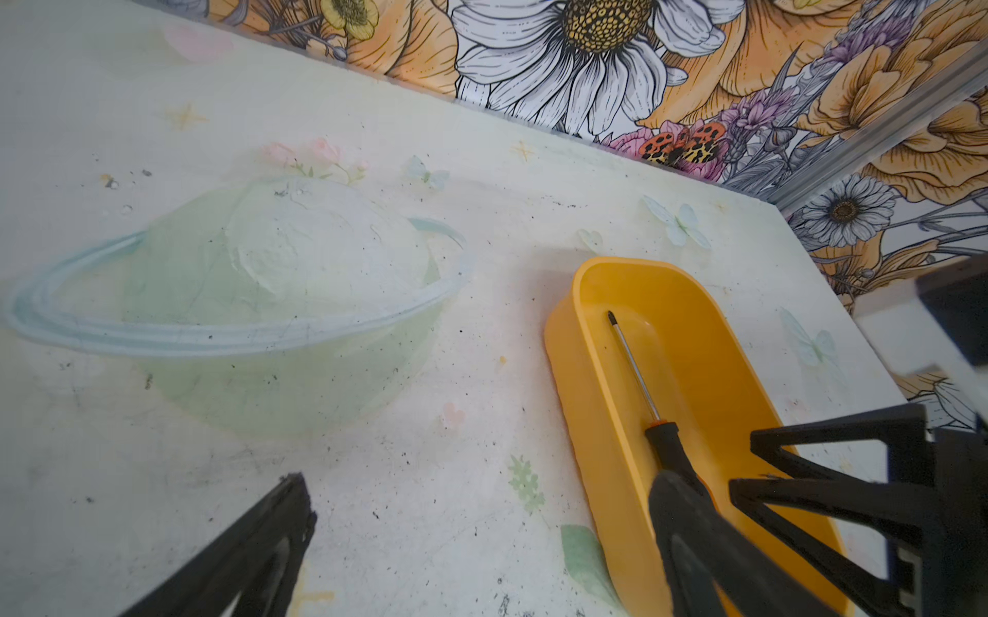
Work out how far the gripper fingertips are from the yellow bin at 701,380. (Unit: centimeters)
29.6
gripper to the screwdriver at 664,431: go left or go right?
right
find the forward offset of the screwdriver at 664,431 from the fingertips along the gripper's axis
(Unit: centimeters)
14.2
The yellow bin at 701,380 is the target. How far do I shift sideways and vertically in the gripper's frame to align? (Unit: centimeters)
19.7 to the right / 11.5 down
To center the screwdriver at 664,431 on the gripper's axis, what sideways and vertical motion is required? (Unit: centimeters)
14.4 to the right / 12.6 down
